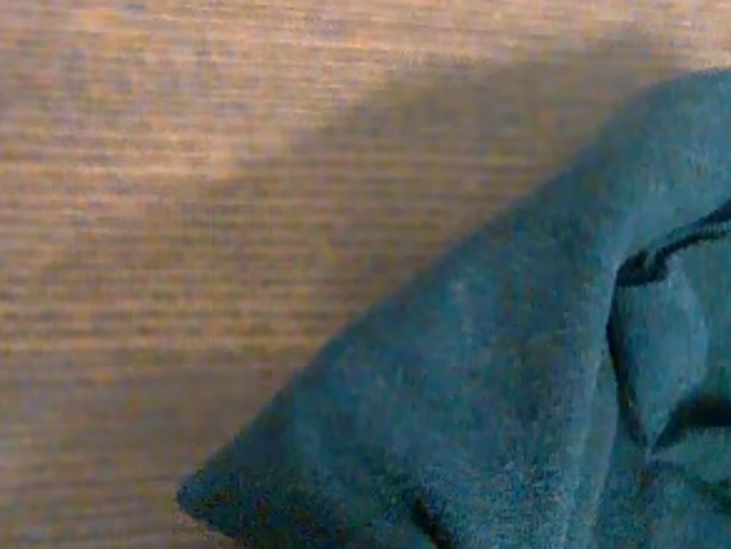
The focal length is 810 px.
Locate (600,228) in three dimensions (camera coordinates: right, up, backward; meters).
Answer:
(0.038, 0.008, -0.130)

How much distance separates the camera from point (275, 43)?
14.1cm

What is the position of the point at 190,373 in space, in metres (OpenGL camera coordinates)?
(-0.027, -0.016, -0.129)

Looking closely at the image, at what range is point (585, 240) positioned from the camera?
130 millimetres

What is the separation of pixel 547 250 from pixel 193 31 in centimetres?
6.8

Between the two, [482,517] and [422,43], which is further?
[422,43]

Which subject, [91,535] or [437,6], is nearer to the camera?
[91,535]

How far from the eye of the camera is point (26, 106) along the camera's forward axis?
134mm

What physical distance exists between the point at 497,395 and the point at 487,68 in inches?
2.29

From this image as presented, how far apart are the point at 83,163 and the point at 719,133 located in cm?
10.6

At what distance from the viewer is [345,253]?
0.443 feet

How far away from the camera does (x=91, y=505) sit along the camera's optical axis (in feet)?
0.407

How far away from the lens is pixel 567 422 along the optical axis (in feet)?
0.409

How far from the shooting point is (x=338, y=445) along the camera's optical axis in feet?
0.403

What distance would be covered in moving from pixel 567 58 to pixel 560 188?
0.027 m

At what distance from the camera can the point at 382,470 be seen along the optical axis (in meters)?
0.122

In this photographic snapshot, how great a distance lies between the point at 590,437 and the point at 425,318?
0.035 m

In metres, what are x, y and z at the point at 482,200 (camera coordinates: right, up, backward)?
(0.020, 0.013, -0.139)

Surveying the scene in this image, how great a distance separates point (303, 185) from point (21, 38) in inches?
1.93

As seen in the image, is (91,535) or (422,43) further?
(422,43)

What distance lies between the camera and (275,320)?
5.20 inches
